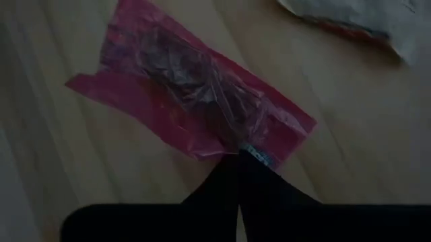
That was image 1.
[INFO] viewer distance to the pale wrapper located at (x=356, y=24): 4 inches
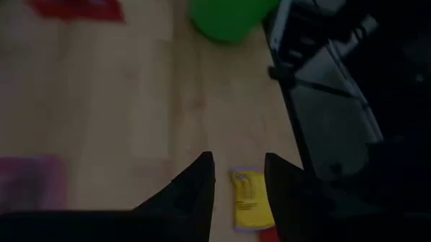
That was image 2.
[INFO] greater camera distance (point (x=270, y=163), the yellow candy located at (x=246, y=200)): The yellow candy located at (x=246, y=200)
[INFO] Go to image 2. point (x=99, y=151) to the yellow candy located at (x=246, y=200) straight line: 7 inches
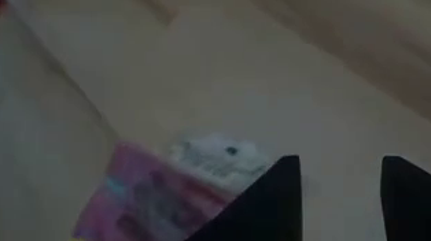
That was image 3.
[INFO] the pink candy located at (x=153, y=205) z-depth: 10 inches
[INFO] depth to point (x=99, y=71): 13 inches
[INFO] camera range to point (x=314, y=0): 9 inches
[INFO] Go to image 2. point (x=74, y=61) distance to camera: 11 inches
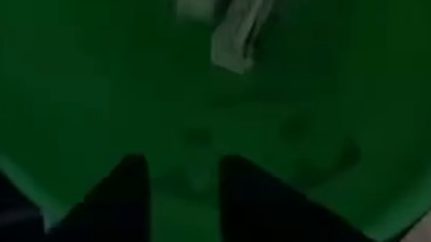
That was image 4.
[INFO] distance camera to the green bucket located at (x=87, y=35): 9 inches
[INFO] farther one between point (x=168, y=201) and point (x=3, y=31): Point (x=168, y=201)
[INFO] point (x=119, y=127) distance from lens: 9 inches
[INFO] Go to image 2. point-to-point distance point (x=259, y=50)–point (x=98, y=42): 11 inches
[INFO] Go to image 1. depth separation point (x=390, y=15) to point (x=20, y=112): 1 inch
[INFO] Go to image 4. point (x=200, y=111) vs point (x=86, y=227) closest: Point (x=86, y=227)
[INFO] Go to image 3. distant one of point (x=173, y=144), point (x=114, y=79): Point (x=114, y=79)
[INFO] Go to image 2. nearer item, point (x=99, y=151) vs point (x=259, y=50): Point (x=99, y=151)
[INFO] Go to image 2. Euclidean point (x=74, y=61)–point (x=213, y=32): 8 inches
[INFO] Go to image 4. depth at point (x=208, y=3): 10 inches
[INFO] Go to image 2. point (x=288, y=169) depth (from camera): 3 inches
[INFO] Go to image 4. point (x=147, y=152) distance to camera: 9 inches
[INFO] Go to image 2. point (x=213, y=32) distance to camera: 15 inches
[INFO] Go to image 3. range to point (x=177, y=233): 9 inches
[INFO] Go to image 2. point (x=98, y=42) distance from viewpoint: 12 inches
